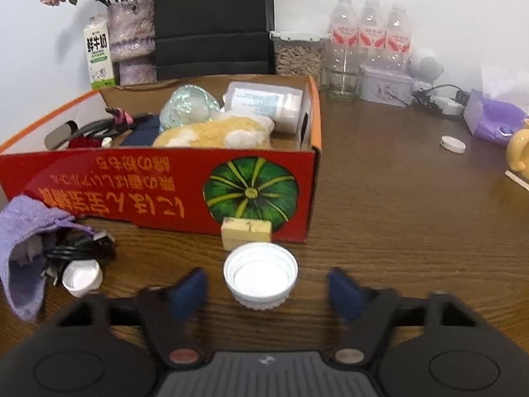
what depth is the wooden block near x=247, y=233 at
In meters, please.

Roughly 0.177 m from the viewpoint.

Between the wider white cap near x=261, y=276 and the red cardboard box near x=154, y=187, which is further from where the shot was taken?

The red cardboard box is more distant.

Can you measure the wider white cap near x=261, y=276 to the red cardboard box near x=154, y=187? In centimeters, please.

It's about 9.3 cm.

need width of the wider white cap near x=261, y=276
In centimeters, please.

Just about 4.1 cm.

